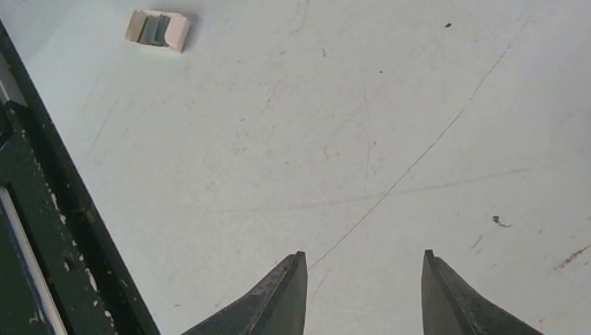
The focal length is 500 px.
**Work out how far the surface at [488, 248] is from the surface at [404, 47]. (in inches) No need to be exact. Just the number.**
6

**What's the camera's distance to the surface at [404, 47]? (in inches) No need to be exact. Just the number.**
14

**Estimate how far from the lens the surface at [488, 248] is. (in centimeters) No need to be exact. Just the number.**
29

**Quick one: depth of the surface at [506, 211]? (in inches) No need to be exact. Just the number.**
11

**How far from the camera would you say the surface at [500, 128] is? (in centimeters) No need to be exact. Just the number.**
30

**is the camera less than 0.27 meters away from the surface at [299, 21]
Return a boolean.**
False

